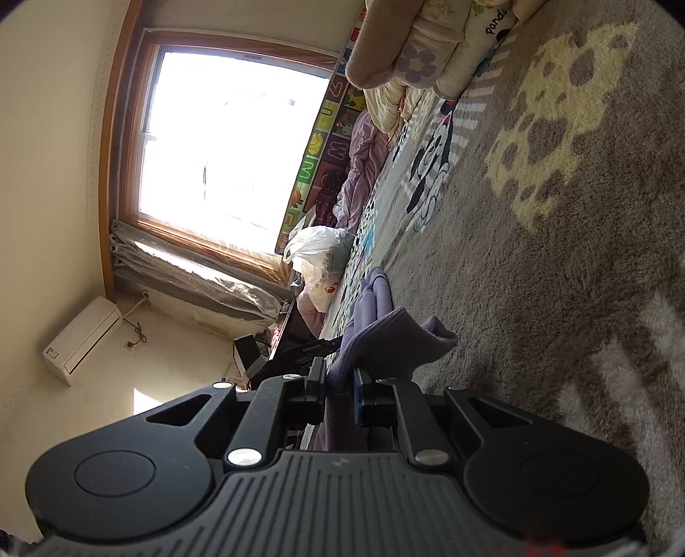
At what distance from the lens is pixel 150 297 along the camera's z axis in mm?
2507

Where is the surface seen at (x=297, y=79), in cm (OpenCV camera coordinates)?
(-24.6, -125.3, 159.9)

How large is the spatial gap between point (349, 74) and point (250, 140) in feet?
5.616

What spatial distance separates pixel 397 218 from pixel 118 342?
2539mm

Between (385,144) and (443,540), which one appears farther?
(385,144)

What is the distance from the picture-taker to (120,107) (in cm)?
156.8

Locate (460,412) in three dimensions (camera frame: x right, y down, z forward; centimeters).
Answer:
(3.1, 3.1, 7.3)

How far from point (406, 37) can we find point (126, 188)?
8.145ft

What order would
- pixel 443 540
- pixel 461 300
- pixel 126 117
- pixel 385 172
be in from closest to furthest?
pixel 443 540 < pixel 461 300 < pixel 385 172 < pixel 126 117

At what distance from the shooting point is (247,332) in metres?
2.544

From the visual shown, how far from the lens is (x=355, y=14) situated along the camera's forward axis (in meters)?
1.253

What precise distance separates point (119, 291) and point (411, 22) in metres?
3.101

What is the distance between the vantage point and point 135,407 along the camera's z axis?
1808mm

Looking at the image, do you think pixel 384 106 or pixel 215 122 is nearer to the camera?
pixel 384 106

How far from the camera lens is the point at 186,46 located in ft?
4.799

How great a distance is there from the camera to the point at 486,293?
17.7 centimetres

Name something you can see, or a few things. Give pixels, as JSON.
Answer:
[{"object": "wall", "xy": [43, 172]}]

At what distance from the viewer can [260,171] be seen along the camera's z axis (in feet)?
6.314
